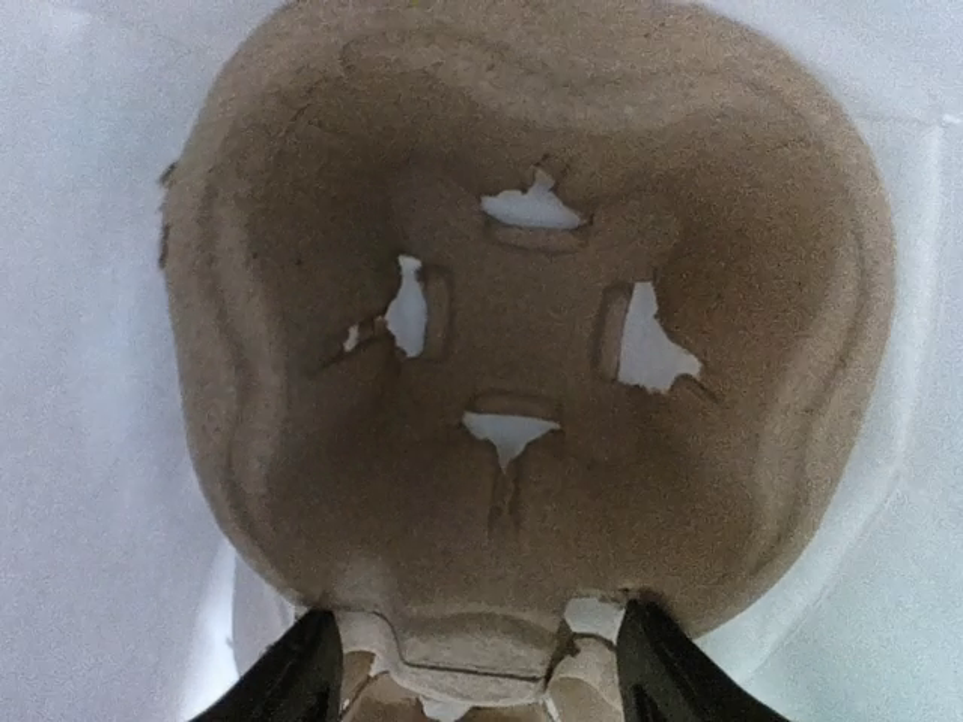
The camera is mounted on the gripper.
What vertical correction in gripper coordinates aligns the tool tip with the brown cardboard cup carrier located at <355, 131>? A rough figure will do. 90 mm up
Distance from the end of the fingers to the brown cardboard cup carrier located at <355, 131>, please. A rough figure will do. 96 mm
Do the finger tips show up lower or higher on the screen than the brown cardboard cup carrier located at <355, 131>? lower
